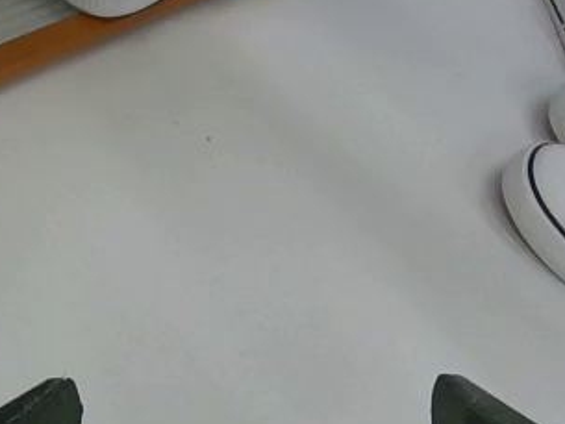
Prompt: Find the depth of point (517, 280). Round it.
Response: around 18 inches

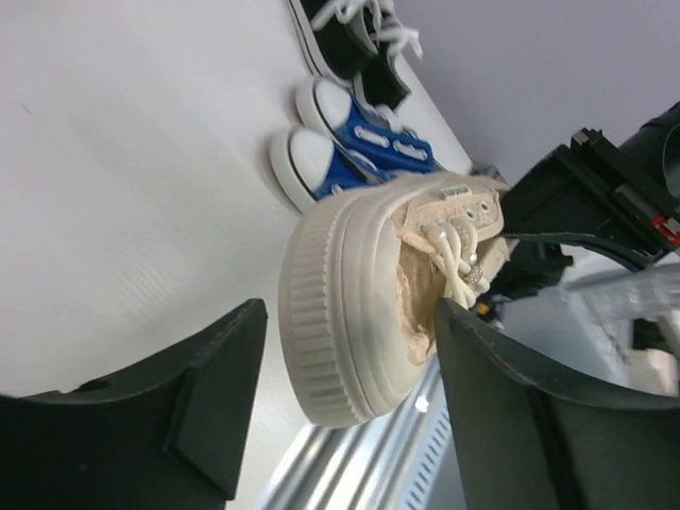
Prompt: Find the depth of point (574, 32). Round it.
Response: around 24 inches

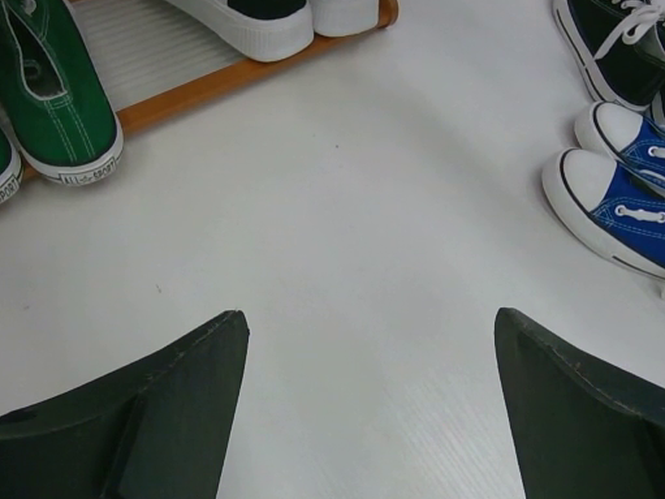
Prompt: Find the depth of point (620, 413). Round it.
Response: around 3 inches

